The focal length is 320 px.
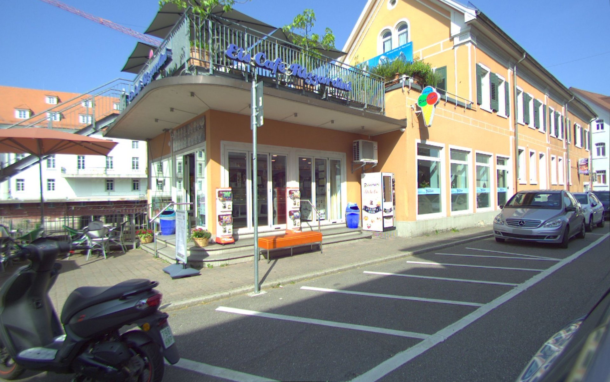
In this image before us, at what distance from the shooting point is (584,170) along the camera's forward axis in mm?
26503

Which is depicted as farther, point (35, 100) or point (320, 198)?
point (35, 100)

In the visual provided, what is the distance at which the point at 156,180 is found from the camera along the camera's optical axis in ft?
34.8

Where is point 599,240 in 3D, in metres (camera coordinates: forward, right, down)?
(9.58, 9.06, 1.54)

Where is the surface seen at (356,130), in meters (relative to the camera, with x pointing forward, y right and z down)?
(10.58, 1.86, -1.83)

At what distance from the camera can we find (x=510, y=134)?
1610 cm

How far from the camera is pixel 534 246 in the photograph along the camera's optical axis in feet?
28.5

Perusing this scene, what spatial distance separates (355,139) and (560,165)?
2084 centimetres

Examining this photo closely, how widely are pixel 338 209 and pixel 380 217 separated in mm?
1367

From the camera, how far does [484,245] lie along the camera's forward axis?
898cm

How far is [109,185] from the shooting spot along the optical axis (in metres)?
51.3

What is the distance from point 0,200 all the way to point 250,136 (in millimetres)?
53530

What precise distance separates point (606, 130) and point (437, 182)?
133ft

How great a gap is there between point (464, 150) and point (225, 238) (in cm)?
1046

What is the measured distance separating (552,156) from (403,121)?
17.3 m

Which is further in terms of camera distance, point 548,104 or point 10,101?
point 10,101

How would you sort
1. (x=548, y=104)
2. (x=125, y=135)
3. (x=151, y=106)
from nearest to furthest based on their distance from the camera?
(x=151, y=106), (x=125, y=135), (x=548, y=104)

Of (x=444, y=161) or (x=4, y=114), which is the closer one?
(x=444, y=161)

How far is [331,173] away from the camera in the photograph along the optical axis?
411 inches

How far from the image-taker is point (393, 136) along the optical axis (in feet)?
34.8

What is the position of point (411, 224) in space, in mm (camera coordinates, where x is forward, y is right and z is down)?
(10083, 3544, 1145)

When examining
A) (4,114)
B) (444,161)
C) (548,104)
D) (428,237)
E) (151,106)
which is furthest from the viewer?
(4,114)

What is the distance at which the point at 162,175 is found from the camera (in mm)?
10926
